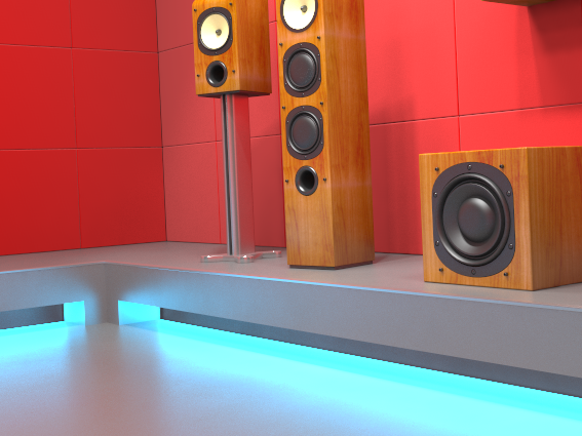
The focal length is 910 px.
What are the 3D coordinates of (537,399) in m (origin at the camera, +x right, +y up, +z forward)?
(0.59, -0.44, 2.24)

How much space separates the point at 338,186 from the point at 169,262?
871mm

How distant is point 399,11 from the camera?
3.42 m

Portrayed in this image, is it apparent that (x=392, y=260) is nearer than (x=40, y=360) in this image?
No

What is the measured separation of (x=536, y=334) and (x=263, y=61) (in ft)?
5.86

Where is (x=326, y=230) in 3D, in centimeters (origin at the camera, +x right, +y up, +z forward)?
(12, -4, 301)

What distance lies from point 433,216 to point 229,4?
1.29 metres

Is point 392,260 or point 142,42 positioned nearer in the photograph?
point 392,260

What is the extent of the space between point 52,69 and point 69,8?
322 mm

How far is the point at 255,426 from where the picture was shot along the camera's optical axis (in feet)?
6.81

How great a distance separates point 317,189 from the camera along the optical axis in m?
3.02

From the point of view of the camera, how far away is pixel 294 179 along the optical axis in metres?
3.08

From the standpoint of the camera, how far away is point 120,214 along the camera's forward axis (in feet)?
15.2

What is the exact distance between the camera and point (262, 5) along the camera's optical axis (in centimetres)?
351

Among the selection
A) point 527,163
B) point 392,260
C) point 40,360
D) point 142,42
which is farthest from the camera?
point 142,42

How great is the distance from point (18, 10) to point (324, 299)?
2467 mm

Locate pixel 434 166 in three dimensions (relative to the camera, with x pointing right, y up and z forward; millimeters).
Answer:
(394, 142, 2528)

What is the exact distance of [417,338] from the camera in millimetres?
2378

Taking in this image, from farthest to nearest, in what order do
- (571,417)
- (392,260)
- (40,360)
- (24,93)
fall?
(24,93)
(392,260)
(40,360)
(571,417)

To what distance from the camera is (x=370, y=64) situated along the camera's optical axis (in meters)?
3.56

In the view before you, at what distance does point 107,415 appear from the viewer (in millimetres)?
2207

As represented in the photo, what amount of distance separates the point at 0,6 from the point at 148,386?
244 centimetres

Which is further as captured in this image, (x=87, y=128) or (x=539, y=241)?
(x=87, y=128)
